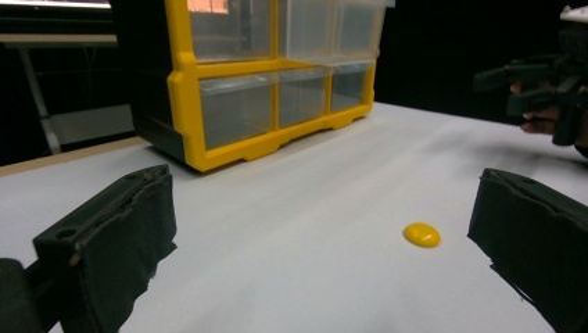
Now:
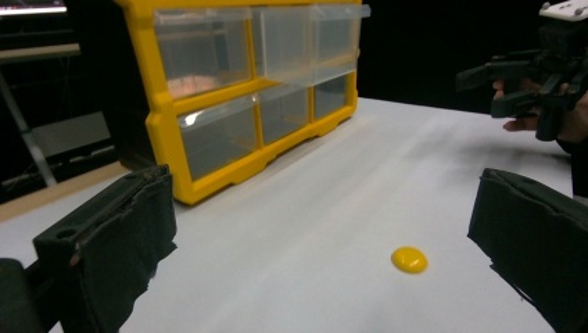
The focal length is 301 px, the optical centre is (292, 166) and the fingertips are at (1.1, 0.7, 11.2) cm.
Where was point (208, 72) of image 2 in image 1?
[231, 50]
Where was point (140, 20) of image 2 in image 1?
out of view
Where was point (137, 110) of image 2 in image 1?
[160, 69]
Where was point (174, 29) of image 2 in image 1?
out of view
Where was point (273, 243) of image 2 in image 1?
[282, 211]
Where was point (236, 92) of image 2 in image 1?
[257, 67]
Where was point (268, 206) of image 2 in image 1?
[278, 181]
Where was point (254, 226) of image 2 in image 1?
[263, 196]
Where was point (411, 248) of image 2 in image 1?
[424, 224]
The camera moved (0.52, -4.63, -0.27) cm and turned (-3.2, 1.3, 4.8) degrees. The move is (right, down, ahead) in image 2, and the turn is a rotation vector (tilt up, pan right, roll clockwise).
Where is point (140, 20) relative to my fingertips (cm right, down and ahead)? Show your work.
Match in image 1: out of view, so can't triangulate
Estimated depth ≈ 25.5 cm
Right of the camera ≈ -13.0 cm
Down from the camera ≈ -12.5 cm
From the fingertips = (right, down, depth) - fingertips = (-13.0, -12.5, 25.5) - (1.1, 0.7, 11.2) = (-14.1, -13.2, 14.3) cm
Would the fingertips close on that exact spot? no
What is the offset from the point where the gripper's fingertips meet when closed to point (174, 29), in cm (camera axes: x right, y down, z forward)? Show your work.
Match in image 1: out of view, so can't triangulate
Estimated depth ≈ 28.4 cm
Right of the camera ≈ -11.3 cm
Down from the camera ≈ -13.0 cm
From the fingertips = (right, down, depth) - fingertips = (-11.3, -13.0, 28.4) - (1.1, 0.7, 11.2) = (-12.4, -13.7, 17.2) cm
Would the fingertips close on that exact spot? no
